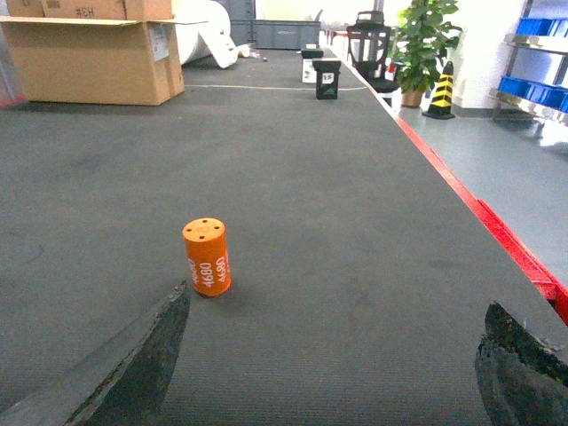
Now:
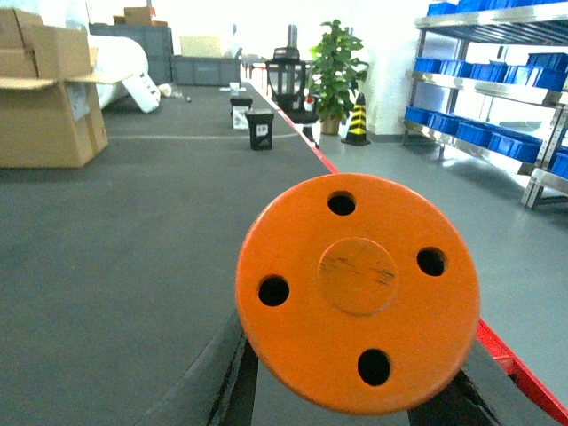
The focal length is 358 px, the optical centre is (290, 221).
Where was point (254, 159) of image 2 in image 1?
[316, 106]
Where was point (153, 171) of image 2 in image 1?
[220, 111]
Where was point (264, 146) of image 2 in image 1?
[329, 96]
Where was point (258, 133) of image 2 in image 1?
[324, 81]
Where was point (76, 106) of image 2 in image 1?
[157, 48]
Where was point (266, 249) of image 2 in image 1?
moved
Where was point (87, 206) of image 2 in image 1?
[157, 132]
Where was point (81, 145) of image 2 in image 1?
[158, 84]
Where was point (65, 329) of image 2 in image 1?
[122, 211]
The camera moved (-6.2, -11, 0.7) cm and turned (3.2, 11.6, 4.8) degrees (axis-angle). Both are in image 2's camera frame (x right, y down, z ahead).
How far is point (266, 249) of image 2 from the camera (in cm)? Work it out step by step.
Same point in image 1: it moved, so can't triangulate
Depth ≈ 6.7 cm
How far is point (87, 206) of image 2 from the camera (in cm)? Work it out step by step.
Same point in image 1: (157, 132)
Lens distortion: small
Corrected for the turn = (157, 132) rotated by (-3.2, -11.6, -4.8) degrees = (62, 160)
Parallax in y = 160 - 206 = -46 px
Pixels from centre = 160 - 221 = -61 px
Depth = (focal length · move down - pixels from centre · move ahead) / parallax = (358 · (-11) - (-61) · 0.7) / (-46) = (-3938 - (-42.7)) / (-46) = -3895.3 / (-46) = 84.7 cm
